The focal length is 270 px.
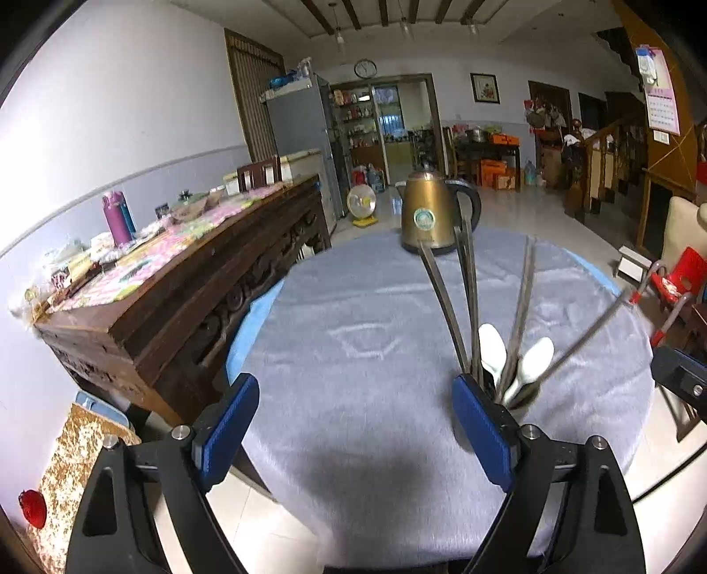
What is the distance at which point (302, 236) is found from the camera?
91.1 centimetres

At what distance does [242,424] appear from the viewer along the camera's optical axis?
94 mm

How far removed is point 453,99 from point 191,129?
406.8 centimetres

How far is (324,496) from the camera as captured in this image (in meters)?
0.246

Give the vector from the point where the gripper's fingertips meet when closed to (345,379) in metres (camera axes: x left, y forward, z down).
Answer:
(0.010, 0.256, 0.078)

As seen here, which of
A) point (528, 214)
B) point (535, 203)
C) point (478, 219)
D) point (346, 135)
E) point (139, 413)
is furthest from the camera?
point (346, 135)

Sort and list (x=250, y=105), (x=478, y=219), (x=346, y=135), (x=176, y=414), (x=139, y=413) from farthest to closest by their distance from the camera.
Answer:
(x=346, y=135)
(x=250, y=105)
(x=139, y=413)
(x=478, y=219)
(x=176, y=414)

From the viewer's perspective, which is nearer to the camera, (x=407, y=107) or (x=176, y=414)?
(x=176, y=414)

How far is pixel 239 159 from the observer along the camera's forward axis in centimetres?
207.0

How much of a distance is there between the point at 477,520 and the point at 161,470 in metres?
0.285

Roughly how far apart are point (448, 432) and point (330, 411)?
0.516ft

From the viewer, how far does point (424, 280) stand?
575 mm

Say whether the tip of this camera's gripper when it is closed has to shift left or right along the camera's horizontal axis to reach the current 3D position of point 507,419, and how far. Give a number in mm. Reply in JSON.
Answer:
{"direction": "right", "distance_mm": 52}

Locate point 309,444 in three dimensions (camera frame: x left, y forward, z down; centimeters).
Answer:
(5.4, 30.5, 17.7)

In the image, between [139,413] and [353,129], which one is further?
[353,129]

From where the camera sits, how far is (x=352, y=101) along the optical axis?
374.8cm

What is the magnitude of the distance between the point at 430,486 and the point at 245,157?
2729mm

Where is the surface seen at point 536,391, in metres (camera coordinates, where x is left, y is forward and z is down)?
(-0.170, 0.199, 0.082)

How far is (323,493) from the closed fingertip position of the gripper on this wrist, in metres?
0.216

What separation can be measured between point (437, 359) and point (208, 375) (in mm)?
398

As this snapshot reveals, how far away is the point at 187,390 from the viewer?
0.378 m

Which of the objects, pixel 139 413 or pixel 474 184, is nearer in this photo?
pixel 139 413

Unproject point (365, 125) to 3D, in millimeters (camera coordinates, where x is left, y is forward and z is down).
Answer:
(-223, 4001, -3098)

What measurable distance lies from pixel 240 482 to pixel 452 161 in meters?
4.796

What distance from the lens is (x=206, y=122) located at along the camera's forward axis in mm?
1560

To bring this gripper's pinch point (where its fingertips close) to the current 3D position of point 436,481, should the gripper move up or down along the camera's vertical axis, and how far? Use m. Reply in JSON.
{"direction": "down", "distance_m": 0.159}

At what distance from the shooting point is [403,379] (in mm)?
368
